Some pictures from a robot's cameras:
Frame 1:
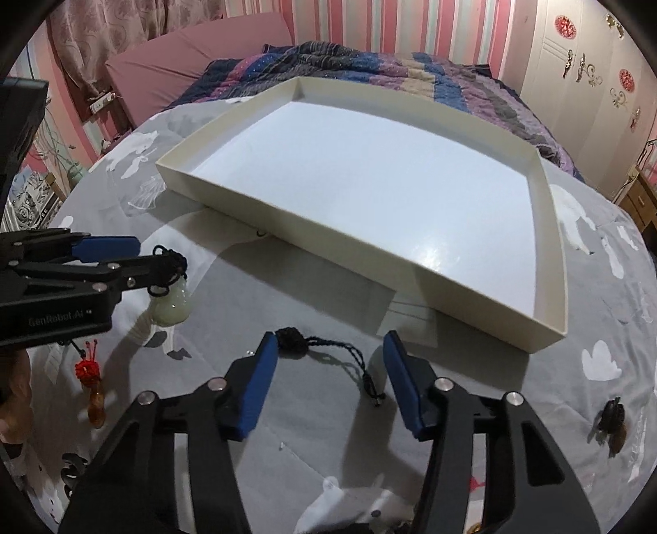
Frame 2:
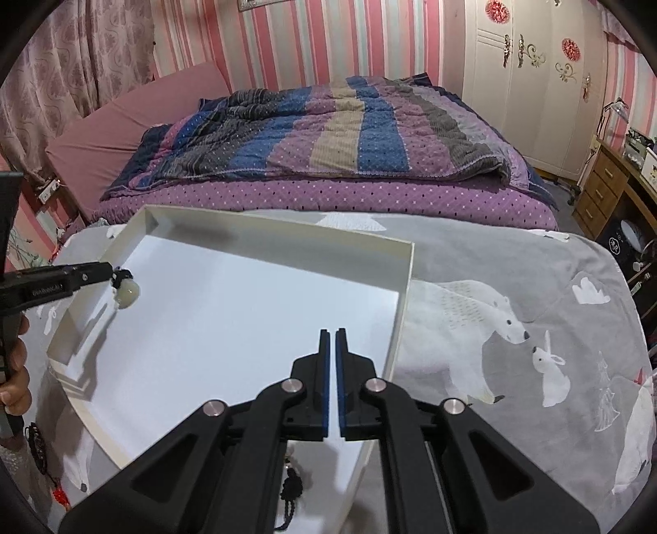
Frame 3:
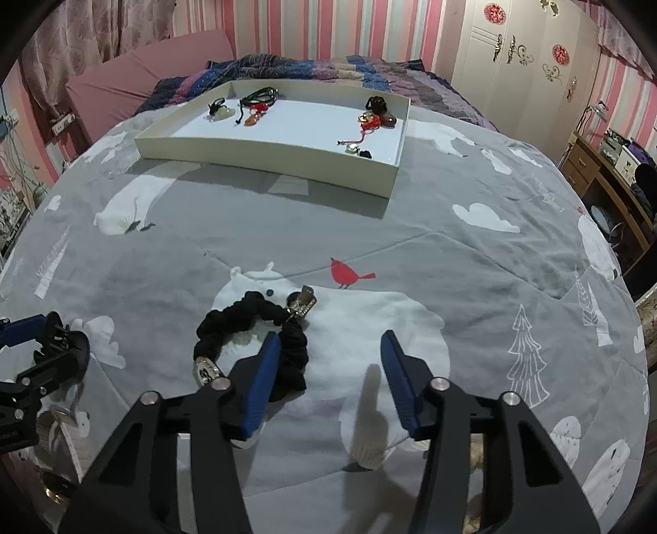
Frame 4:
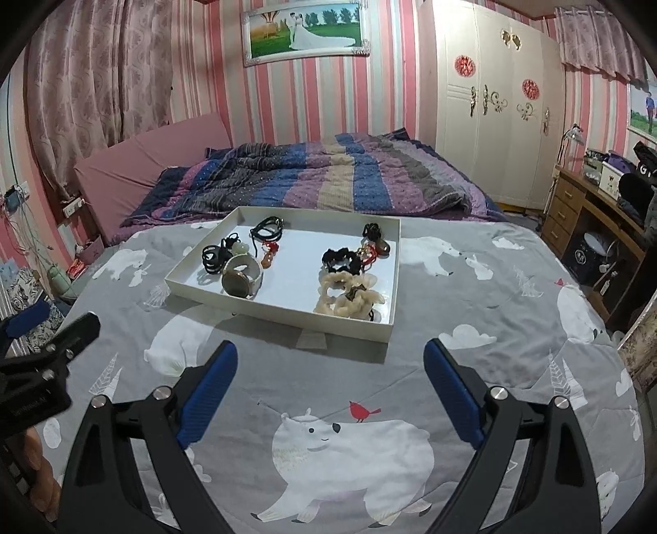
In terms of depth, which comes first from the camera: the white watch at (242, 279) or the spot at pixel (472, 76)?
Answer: The white watch at (242, 279).
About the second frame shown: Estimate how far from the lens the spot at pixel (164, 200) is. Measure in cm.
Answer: 88.3 centimeters.
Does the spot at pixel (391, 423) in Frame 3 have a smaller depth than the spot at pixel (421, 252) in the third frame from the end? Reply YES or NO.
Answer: YES.
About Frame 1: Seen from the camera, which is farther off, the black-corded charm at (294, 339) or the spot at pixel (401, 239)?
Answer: The spot at pixel (401, 239).
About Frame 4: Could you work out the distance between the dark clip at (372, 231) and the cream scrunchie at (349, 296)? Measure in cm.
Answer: 15.6 centimeters.
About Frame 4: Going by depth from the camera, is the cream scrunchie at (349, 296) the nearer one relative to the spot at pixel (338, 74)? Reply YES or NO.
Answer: YES.
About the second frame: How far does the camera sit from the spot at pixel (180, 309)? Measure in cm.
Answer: 20.4 centimeters.
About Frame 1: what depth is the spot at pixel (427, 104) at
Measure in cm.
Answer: 23.7 centimeters.
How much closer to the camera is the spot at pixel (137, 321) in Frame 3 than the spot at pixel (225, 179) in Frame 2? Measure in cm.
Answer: 72.4 centimeters.
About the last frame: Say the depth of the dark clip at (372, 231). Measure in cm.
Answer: 42.7 centimeters.
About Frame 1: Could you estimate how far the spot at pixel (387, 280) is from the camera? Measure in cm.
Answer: 14.0 centimeters.
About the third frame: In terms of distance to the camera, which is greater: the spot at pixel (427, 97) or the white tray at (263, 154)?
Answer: The spot at pixel (427, 97).
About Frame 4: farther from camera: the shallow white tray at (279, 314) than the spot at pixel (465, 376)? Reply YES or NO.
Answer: YES.
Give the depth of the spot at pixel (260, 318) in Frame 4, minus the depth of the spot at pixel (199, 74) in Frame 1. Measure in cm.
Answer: -81.2 centimeters.
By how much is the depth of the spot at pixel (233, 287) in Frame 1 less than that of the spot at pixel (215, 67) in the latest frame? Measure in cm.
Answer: 185.6 centimeters.
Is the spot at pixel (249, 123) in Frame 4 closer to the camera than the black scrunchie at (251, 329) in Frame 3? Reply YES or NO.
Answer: NO.
